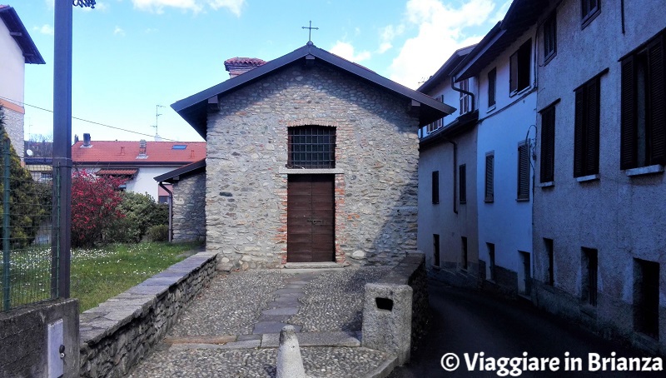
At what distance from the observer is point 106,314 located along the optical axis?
5.27 m

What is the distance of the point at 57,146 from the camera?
4.59 m

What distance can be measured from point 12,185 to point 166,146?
133ft

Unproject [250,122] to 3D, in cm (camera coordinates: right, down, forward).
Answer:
(-185, -149, 1256)

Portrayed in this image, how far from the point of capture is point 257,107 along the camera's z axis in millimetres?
12594

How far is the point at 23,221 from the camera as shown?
397cm

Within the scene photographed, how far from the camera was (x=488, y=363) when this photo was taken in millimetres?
6801

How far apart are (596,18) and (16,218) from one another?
355 inches

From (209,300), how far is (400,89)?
624 cm

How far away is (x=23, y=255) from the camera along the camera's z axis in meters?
3.98

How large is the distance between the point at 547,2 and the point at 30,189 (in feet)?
35.0

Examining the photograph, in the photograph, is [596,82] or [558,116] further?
[558,116]

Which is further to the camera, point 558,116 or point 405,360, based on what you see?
point 558,116

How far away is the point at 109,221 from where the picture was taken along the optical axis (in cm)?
1634

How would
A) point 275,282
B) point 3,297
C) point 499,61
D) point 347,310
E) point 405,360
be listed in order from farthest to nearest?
point 499,61
point 275,282
point 347,310
point 405,360
point 3,297

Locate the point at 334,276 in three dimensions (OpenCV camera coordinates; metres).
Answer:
(0.03, 1.80, 11.52)

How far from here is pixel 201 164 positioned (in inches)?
670

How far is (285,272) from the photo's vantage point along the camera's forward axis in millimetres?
12117

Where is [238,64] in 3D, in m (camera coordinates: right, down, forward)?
(-3.25, -4.28, 19.14)

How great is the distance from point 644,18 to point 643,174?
2.12 m

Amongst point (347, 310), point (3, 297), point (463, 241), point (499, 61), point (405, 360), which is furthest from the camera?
point (463, 241)

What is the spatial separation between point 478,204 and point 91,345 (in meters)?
14.0

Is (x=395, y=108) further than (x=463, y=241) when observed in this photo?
No
